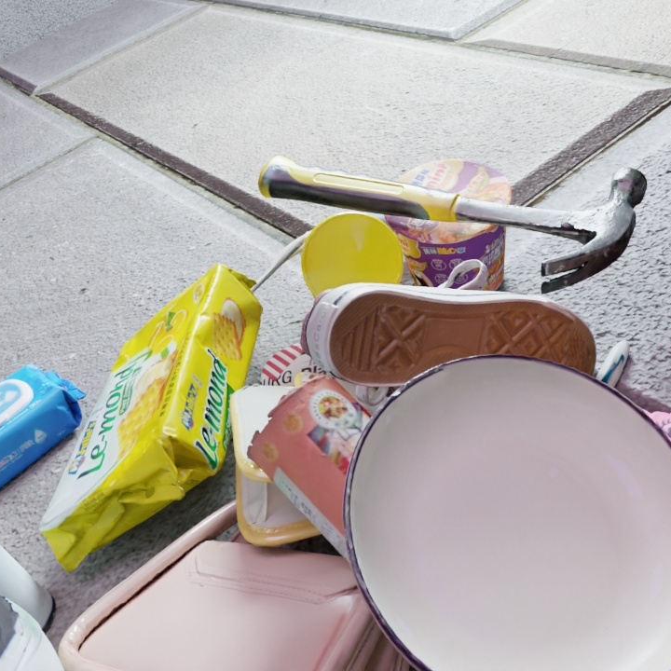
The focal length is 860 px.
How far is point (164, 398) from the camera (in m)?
0.665
